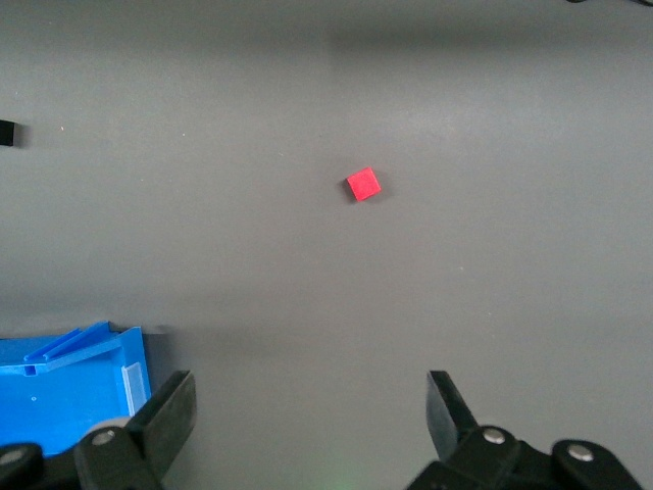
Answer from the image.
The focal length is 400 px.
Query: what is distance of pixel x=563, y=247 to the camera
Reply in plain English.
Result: Maybe 0.59 m.
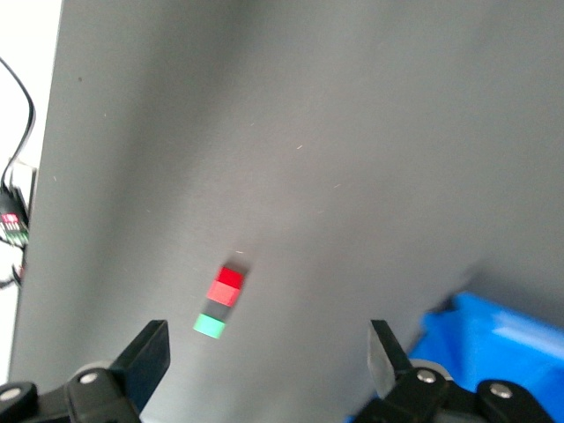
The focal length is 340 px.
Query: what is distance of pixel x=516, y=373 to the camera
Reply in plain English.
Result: Maybe 0.54 m.
